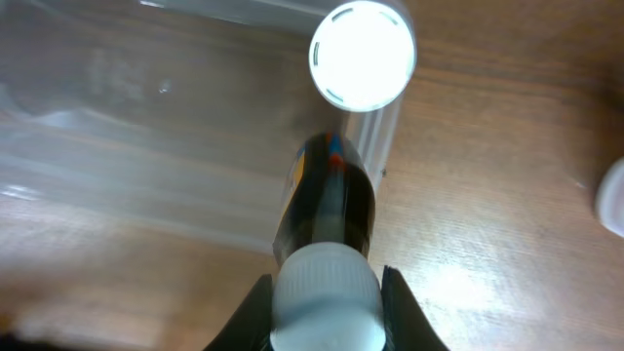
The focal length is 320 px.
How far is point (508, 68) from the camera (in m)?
0.230
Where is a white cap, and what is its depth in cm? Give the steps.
Location: (363, 47)
Endpoints: (309, 56), (415, 56)
Size in the image = 415 - 309 = 106 px
True size: about 3.5 cm
Depth = focal length * true size / size in the image = 320 * 3.5 / 106 = 10.6 cm
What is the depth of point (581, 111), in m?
0.234
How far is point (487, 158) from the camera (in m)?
0.248
